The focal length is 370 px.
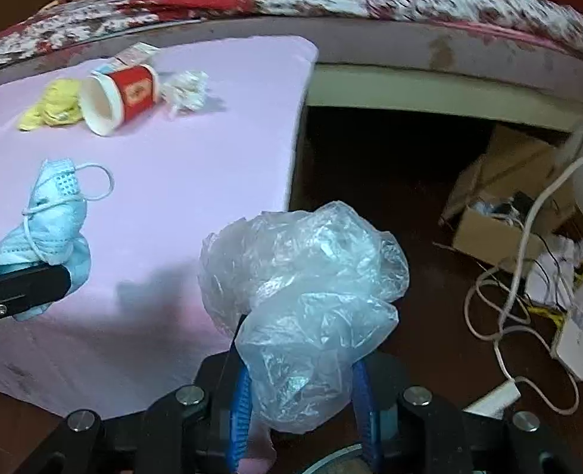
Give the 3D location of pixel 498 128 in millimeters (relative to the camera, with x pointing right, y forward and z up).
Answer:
(533, 806, 278)

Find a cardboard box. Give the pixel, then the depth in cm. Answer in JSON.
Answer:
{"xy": [492, 194], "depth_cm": 87.1}

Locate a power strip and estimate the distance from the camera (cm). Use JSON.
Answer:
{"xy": [576, 344], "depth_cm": 55.4}

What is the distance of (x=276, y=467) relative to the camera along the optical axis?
1.638 ft

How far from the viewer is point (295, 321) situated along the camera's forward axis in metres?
0.09

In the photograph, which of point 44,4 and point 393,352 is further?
point 44,4

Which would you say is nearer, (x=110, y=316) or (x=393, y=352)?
(x=110, y=316)

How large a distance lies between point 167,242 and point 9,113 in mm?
515

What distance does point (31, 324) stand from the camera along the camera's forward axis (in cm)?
23.2

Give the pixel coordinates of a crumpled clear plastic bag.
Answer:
(308, 296)

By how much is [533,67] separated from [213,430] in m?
0.86

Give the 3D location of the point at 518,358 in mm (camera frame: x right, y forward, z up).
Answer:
(448, 595, -241)

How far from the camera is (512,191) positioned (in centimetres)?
85.1

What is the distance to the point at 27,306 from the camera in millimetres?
126

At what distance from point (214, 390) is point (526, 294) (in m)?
0.80

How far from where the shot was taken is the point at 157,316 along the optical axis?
8.15 inches

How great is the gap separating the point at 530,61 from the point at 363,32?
1.233 ft

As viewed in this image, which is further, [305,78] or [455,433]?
[305,78]

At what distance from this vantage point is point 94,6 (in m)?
0.60

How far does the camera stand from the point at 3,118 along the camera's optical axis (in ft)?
1.51
